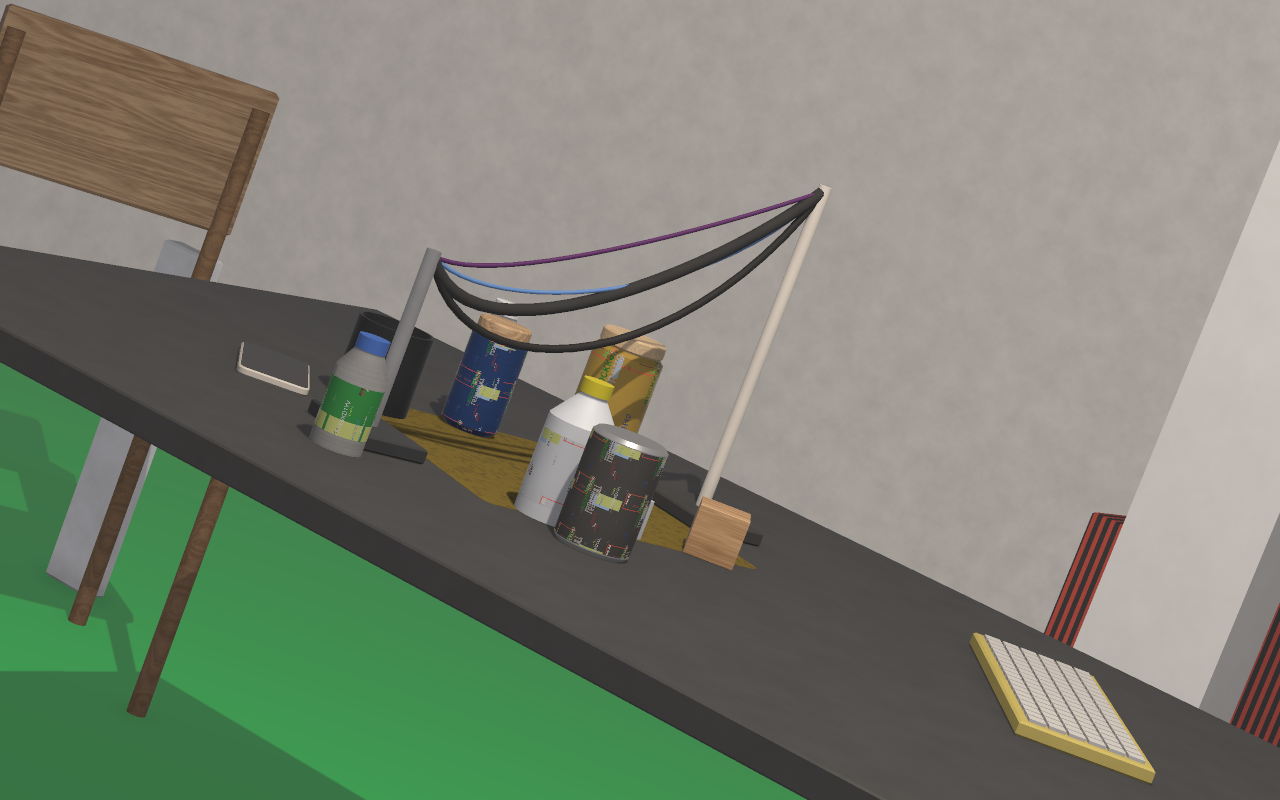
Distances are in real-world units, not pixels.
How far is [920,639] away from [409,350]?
0.584m

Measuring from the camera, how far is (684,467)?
3539mm

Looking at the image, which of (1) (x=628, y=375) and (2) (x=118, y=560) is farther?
(2) (x=118, y=560)

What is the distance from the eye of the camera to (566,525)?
2847 mm

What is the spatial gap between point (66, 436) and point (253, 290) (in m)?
2.384

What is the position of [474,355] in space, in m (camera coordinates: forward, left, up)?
(3.217, 0.170, 0.046)

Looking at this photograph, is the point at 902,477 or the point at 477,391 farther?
the point at 902,477

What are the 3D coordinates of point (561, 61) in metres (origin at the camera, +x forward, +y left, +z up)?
(6.882, 0.172, 0.744)

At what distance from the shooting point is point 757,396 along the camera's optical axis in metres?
6.733

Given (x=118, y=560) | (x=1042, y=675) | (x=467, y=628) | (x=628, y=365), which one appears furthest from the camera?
(x=467, y=628)

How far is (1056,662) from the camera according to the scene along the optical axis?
3106 millimetres

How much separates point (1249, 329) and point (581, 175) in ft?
9.360

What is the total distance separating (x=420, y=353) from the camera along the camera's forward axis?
3.144 meters

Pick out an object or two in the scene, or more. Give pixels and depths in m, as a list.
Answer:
- bottle (353, 397): 2.858 m
- phone (273, 368): 3.122 m

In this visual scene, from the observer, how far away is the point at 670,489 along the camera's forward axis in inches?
128.32

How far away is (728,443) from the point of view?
3.212m

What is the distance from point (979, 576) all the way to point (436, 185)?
150.0 cm

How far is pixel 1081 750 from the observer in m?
2.766
